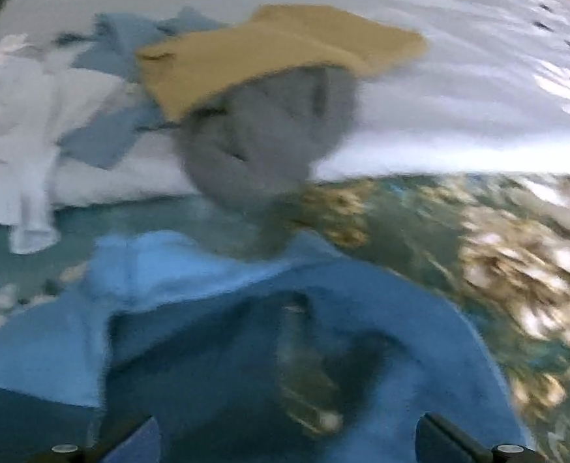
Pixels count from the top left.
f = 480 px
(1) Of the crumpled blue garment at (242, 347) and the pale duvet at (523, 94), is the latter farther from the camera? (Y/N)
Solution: Y.
